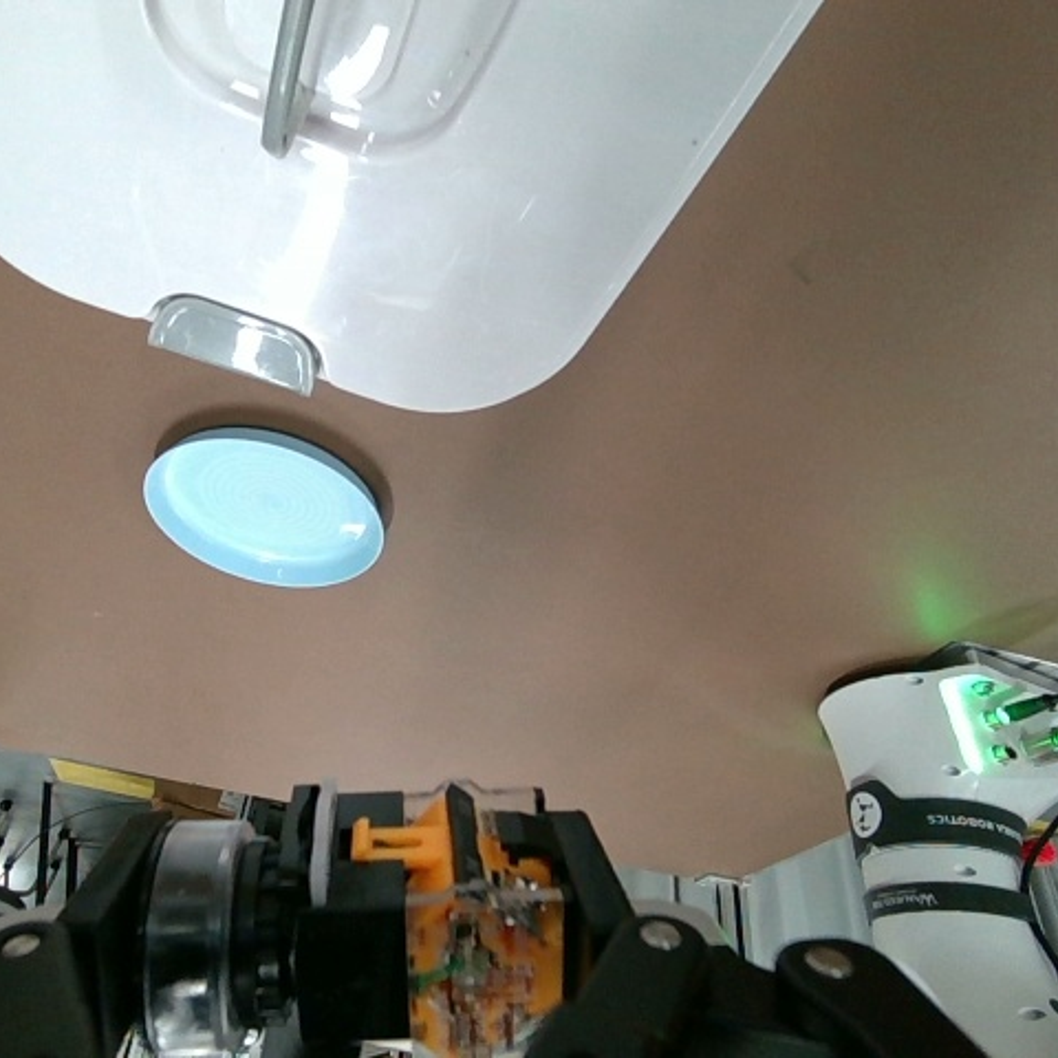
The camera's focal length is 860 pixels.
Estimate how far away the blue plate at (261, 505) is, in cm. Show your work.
True size ≈ 18.1 cm
Opposite edges: (151, 468), (383, 545)
Apparent size = sqrt((383 - 151)^2 + (545 - 468)^2) = 244 px
Depth = focal length * true size / apparent size = 860 * 18.1 / 244 = 63.8 cm
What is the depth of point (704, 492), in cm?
58.5
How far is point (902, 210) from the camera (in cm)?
40.5
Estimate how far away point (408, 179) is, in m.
0.261
